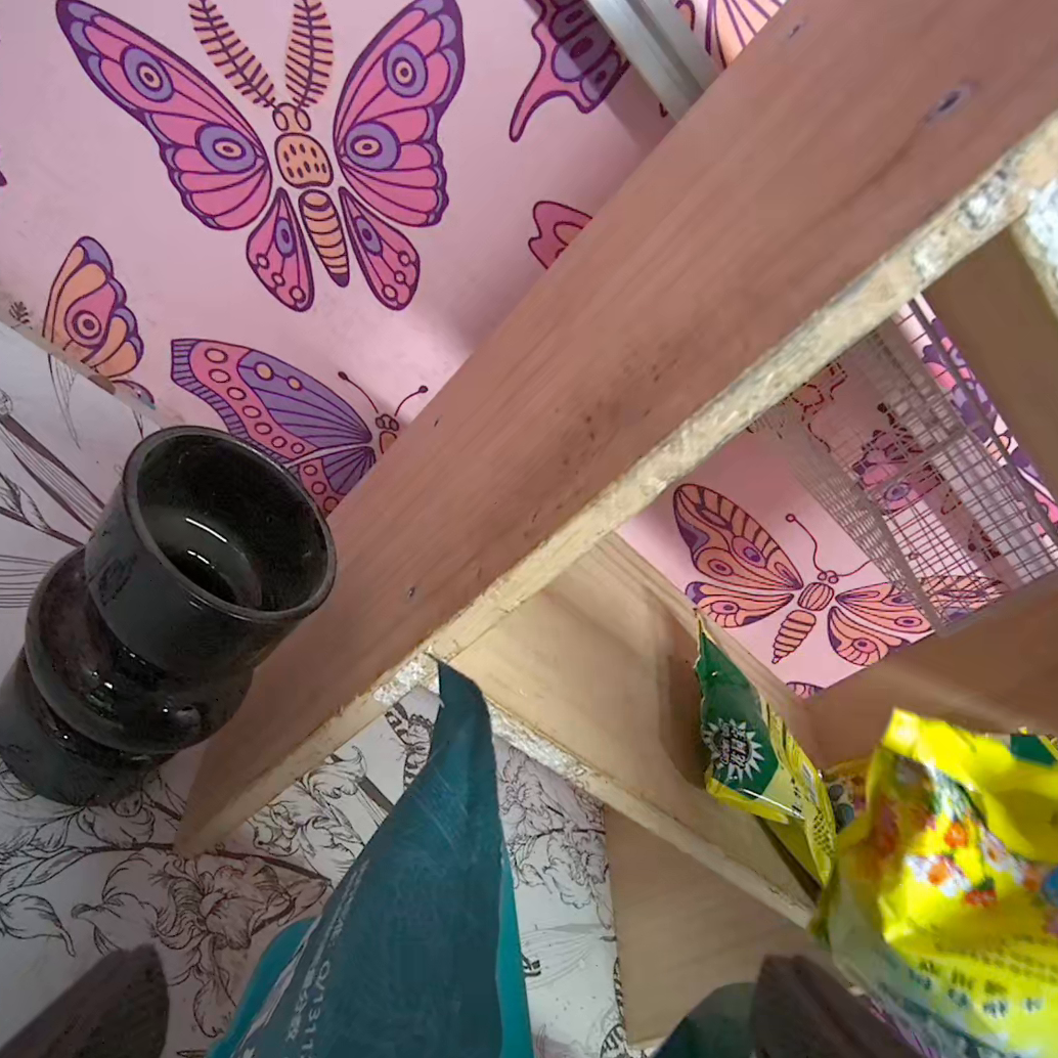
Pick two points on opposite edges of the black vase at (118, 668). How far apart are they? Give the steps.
Physical size: about 19.1 cm
Opposite edges: (28, 786), (276, 464)
Size in pixels = sqrt((276 - 28)^2 + (786 - 464)^2) = 406 px
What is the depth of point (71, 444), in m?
0.462
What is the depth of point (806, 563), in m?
0.671
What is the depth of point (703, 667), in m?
0.384
